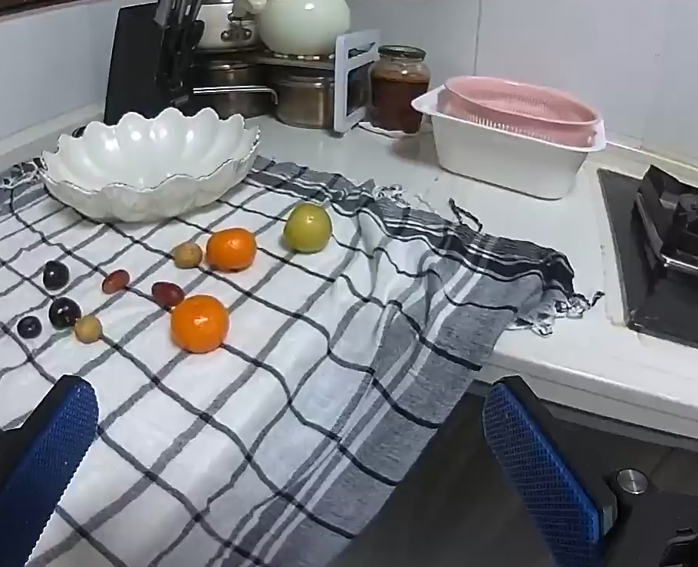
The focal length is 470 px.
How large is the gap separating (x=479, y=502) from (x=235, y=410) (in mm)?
389

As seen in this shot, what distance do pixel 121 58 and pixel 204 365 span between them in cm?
56.3

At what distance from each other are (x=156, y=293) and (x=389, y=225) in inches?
10.15

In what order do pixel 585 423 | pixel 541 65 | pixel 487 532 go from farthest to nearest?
pixel 541 65, pixel 487 532, pixel 585 423

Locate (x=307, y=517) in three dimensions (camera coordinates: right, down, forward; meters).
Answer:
(-0.030, 0.201, 0.369)

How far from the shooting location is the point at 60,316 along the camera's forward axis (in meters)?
0.34

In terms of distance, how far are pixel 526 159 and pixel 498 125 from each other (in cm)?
5.8

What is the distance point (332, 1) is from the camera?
0.66 metres

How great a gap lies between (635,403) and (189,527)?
0.36 meters

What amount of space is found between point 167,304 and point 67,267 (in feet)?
0.45

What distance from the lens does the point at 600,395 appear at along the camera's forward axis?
355 mm

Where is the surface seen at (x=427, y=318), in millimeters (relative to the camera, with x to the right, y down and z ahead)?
(66, 30, 391)

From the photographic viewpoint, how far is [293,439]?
34.7cm

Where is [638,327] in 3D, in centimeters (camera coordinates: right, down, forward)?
(28.2, 4.8, 39.7)

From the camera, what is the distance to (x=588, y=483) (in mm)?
72

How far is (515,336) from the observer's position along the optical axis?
1.263ft

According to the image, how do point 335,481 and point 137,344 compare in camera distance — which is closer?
point 137,344

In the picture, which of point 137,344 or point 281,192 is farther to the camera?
point 281,192

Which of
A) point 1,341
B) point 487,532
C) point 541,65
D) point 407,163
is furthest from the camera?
point 541,65

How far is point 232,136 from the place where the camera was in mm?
614

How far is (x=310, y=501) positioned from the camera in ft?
1.22

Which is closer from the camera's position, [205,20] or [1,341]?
[1,341]

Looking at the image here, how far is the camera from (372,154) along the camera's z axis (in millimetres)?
706
